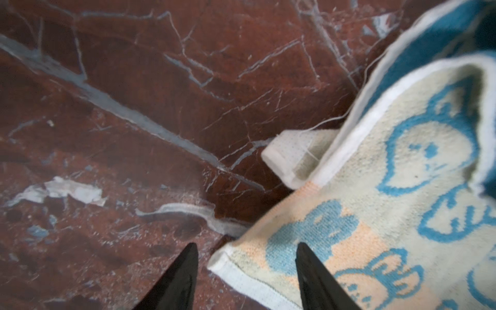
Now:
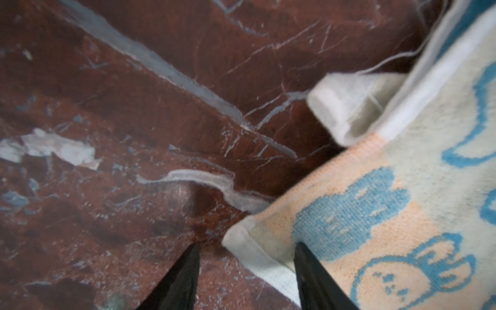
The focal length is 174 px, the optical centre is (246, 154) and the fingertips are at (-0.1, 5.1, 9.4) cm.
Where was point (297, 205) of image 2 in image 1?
[267, 232]
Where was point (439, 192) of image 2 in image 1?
[382, 216]
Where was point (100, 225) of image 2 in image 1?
[106, 250]
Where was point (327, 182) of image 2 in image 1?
[287, 213]
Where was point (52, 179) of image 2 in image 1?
[67, 215]
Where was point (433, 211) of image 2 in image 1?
[380, 230]
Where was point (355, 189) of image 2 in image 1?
[312, 217]
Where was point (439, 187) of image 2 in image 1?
[381, 211]
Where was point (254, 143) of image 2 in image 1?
[229, 180]
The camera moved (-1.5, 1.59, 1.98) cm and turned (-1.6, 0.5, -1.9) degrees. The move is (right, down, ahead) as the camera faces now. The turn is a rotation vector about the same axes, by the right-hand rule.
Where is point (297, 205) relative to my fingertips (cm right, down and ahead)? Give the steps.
Match in image 1: (267, 232)
Lens distortion: small
With the camera's turn undone = (267, 232) rotated by (1.6, -0.5, 1.9) degrees = (263, 227)
Parallax in x = 263 - 297 = -34 px
Pixels from centre = 263 - 246 = 17 px
Depth = (focal length * move right - pixels from centre * move ahead) / parallax = (174 * (-1.5) - 17 * 1.98) / (-34) = (-261 - 33.66) / (-34) = -294.66 / (-34) = 8.7 cm
Right of the camera ≈ 2.5 cm
Down from the camera ≈ 2.4 cm
From the fingertips = (right, down, depth) - fingertips = (2.5, 2.4, 8.7) - (-0.1, 5.1, 9.4) = (2.6, -2.7, -0.7) cm
Between the fingers? no
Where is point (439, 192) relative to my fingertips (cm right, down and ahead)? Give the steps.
Match in image 1: (382, 216)
Lens distortion: small
With the camera's turn undone = (382, 216) rotated by (1.6, -0.5, 1.9) degrees = (376, 215)
Parallax in x = 376 - 439 = -63 px
Pixels from centre = 376 - 246 = 130 px
Depth = (focal length * move right - pixels from centre * move ahead) / parallax = (174 * (-1.5) - 130 * 1.98) / (-63) = (-261 - 257.4) / (-63) = -518.4 / (-63) = 8.2 cm
Right of the camera = (x - centre x) * depth / focal length = (439 - 246) * 8.2 / 174 = 9.1 cm
Down from the camera = (y - centre y) * depth / focal length = (192 - 154) * 8.2 / 174 = 1.8 cm
From the fingertips = (right, down, depth) - fingertips = (9.1, 1.8, 8.2) - (-0.1, 5.1, 9.4) = (9.2, -3.3, -1.2) cm
Between the fingers? no
